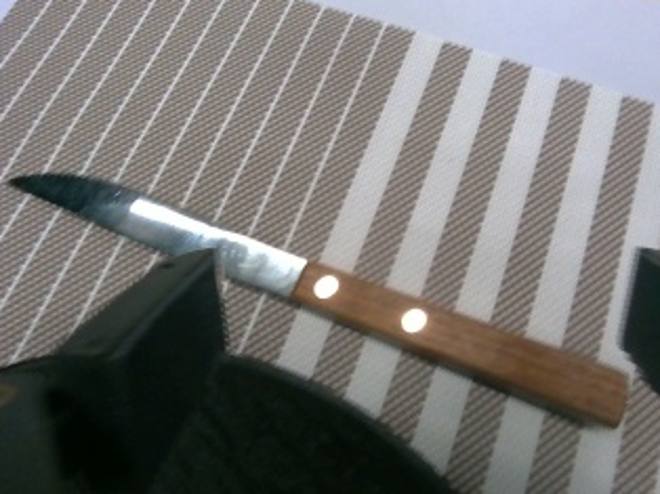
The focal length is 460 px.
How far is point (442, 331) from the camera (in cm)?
12.8
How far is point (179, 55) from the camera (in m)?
0.170
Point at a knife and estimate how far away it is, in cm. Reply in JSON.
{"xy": [461, 345], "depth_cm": 12.6}
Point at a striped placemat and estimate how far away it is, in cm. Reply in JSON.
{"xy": [461, 148], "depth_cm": 15.7}
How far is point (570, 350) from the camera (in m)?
0.137
